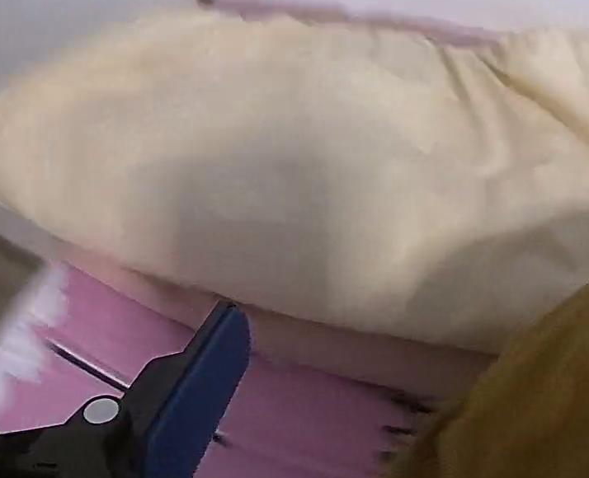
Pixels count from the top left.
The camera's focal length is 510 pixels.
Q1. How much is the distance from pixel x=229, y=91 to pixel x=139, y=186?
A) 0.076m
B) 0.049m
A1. A

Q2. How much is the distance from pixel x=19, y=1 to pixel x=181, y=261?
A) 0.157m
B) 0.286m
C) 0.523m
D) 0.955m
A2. C

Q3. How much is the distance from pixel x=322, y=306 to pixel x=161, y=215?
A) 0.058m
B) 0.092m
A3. B

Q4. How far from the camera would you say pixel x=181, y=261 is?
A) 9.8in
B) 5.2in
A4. A

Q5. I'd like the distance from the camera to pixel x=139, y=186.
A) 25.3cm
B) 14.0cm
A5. A

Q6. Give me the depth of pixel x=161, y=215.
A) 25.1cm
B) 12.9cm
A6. A

